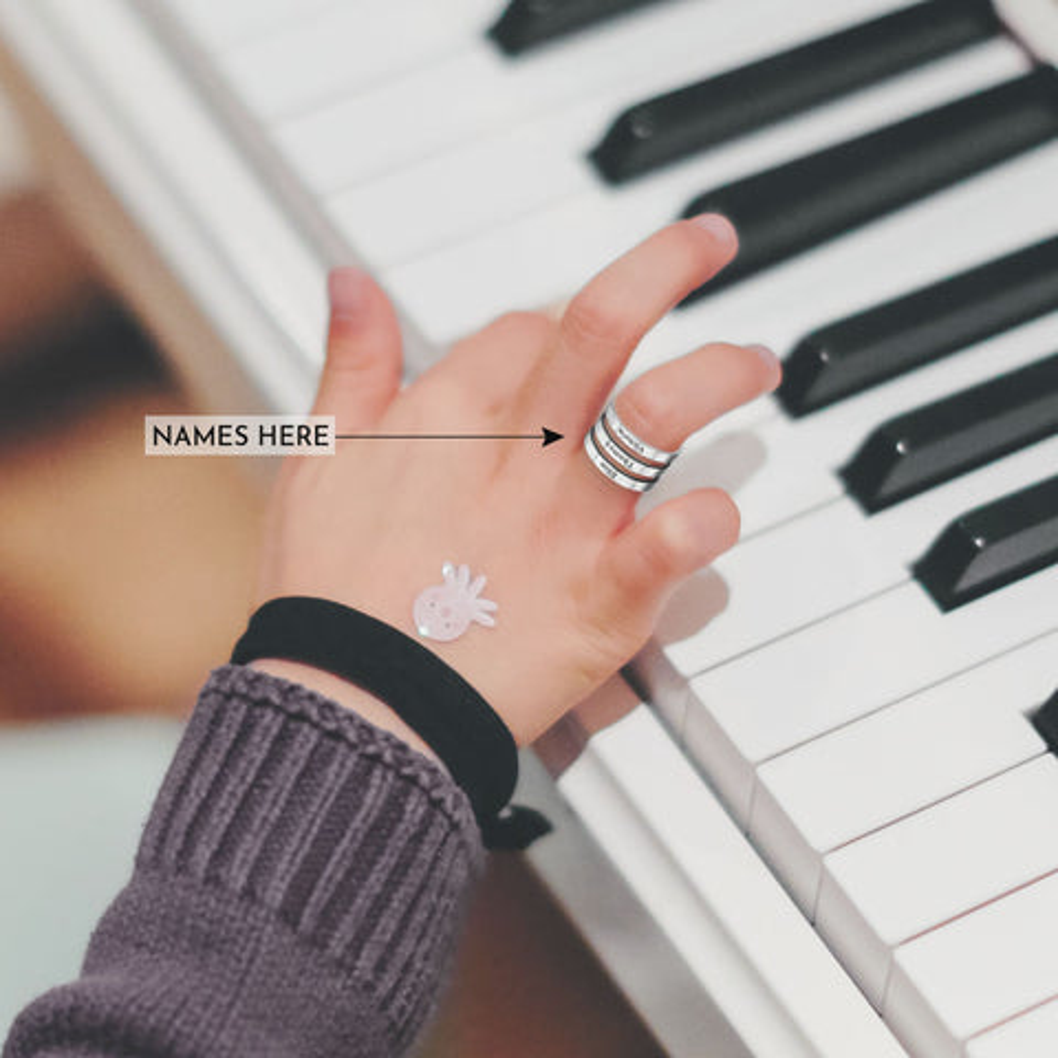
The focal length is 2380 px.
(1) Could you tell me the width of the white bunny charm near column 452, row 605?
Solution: Close to 1.2 centimeters.
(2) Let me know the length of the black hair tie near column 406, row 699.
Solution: It measures roughly 6.5 centimeters.
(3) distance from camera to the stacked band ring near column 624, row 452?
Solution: 43.1 centimeters.
